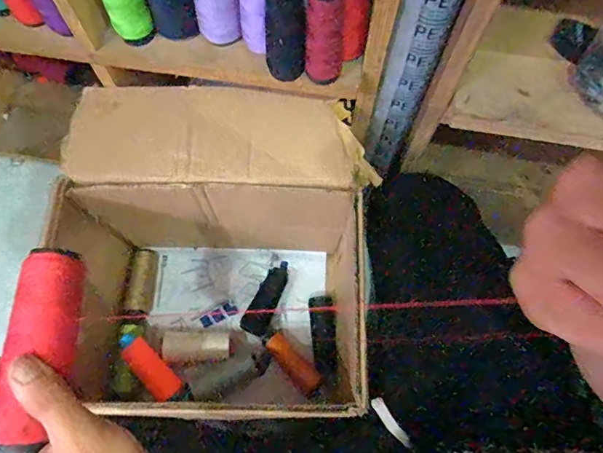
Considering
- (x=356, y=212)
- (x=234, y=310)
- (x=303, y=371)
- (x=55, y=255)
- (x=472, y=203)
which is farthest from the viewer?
(x=234, y=310)

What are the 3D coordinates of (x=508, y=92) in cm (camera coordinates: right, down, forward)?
(23.9, -15.5, 51.2)

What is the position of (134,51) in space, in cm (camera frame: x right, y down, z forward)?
(-20.2, -21.1, 53.2)

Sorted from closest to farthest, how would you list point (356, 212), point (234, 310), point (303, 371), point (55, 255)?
point (55, 255)
point (356, 212)
point (303, 371)
point (234, 310)

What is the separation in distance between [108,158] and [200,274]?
11.50 inches

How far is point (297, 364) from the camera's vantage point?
27.37 inches

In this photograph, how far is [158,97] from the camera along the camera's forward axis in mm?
576

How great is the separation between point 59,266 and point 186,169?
0.961 ft

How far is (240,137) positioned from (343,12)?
19.1 centimetres

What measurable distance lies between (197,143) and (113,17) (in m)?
0.166

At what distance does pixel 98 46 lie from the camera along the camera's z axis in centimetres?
51.8

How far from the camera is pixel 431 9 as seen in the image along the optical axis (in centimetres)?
43.6

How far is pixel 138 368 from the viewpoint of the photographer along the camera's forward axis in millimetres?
662

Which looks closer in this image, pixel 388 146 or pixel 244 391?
pixel 388 146

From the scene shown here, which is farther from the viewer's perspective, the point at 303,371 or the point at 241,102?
the point at 303,371

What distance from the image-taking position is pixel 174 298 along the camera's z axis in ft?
2.507

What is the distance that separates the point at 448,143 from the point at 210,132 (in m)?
0.305

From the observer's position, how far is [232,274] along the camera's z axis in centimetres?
78.2

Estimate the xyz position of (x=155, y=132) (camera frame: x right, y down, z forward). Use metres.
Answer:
(-0.187, -0.120, 0.564)

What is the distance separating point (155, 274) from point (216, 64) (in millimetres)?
397

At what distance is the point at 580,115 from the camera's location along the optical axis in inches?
19.71

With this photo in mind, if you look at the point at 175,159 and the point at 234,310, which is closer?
the point at 175,159

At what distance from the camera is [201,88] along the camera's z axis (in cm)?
57.7
